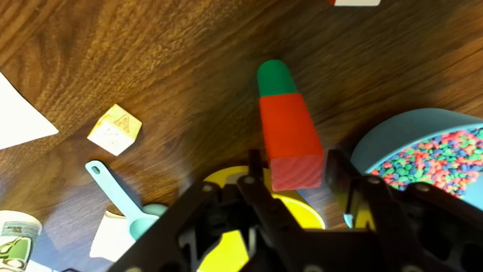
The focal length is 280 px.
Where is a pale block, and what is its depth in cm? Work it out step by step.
Pixel: (113, 134)
Opposite edges: (104, 149), (128, 113)
Apparent span = √((128 − 104)² + (149 − 113)²) = 43 px
Actual span ≈ 3.9 cm
Distance = focal length × actual span / apparent span = 280 × 3.9 / 43 = 25.4 cm
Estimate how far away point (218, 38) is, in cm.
22.3
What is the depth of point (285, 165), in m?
0.15
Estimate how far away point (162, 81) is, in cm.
24.6
